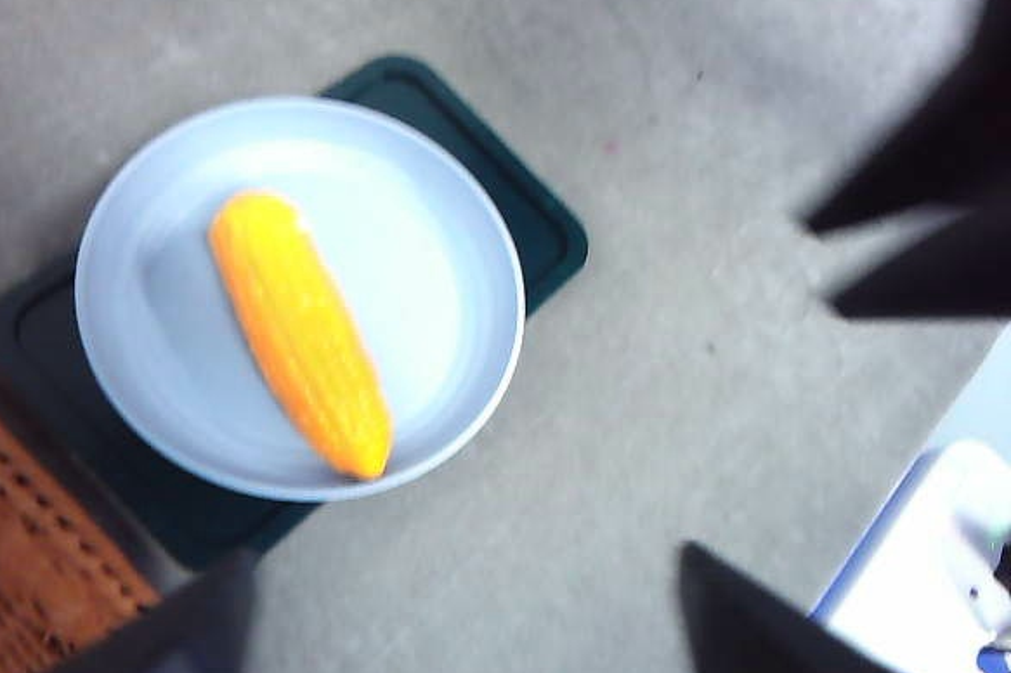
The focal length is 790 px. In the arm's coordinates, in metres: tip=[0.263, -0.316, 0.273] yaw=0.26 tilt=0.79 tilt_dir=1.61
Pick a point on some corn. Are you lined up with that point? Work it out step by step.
Corn: pixel (302, 335)
Where the gripper would land if it went straight down: (355, 664)
Error right in the image ~ -0.034 m
Error up in the image ~ 0.134 m
Image right, in the arm's axes = (cos(yaw), sin(yaw)) = (cos(0.26), sin(0.26)) = (0.966, 0.257)
Image up, in the arm's axes = (-sin(yaw), cos(yaw)) = (-0.257, 0.966)
Move = error right * image right + error up * image up = -0.034 * (0.966, 0.257) + 0.134 * (-0.257, 0.966) = (-0.067, 0.121) m
New position = tip + move = (0.263, -0.316) + (-0.067, 0.121) = (0.196, -0.195) m
Length of the move = sqrt((-0.067)**2 + 0.121**2) = 0.138 m
Lined up (within 0.02 m)? 0.138 >= 0.02, so no
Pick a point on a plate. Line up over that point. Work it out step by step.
Plate: pixel (441, 240)
Where the gripper would land if it went straight down: (355, 664)
Error right in the image ~ 0.034 m
Error up in the image ~ 0.208 m
Image right, in the arm's axes = (cos(yaw), sin(yaw)) = (cos(0.26), sin(0.26)) = (0.966, 0.257)
Image up, in the arm's axes = (-sin(yaw), cos(yaw)) = (-0.257, 0.966)
Move = error right * image right + error up * image up = 0.034 * (0.966, 0.257) + 0.208 * (-0.257, 0.966) = (-0.021, 0.210) m
New position = tip + move = (0.263, -0.316) + (-0.021, 0.210) = (0.242, -0.106) m
Length of the move = sqrt((-0.021)**2 + 0.210**2) = 0.211 m
Lined up before the move (within 0.02 m)? 0.211 >= 0.02, so no
